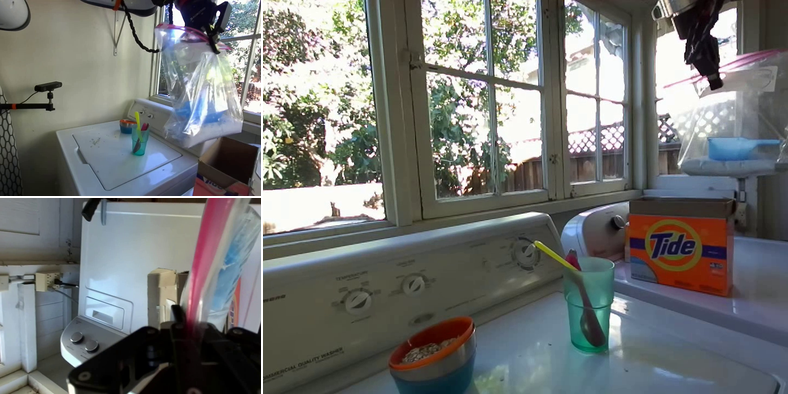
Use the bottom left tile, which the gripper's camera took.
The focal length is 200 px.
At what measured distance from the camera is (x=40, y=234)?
953 mm

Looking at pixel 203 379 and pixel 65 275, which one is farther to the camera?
pixel 65 275

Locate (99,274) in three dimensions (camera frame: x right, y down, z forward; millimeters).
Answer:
(-130, -91, 860)

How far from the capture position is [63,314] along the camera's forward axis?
1139 mm

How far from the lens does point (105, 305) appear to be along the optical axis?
2.843 ft

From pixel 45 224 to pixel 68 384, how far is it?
3.363ft

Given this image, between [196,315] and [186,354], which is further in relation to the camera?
[196,315]

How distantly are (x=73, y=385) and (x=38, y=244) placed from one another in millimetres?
1003

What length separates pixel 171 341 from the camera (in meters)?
0.105

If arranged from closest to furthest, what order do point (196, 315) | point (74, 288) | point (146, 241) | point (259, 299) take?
point (196, 315) < point (259, 299) < point (146, 241) < point (74, 288)

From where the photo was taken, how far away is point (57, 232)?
3.339 ft

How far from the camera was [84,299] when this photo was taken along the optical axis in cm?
93.1

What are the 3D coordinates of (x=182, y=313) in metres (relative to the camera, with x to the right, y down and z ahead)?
(0.038, 0.013, 0.146)

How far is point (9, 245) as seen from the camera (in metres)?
0.857

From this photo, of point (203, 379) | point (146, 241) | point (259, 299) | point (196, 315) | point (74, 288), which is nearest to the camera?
point (203, 379)

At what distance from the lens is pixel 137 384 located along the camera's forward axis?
113 mm

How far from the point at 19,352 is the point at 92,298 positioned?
43.9cm

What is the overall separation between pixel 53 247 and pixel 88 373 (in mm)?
1037

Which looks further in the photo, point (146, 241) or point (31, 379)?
point (31, 379)

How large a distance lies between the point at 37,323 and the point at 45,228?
45.7cm

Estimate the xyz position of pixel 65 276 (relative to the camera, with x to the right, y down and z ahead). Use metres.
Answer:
(-0.338, -0.102, 1.060)

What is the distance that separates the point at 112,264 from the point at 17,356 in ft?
2.096

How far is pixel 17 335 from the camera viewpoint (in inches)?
37.34
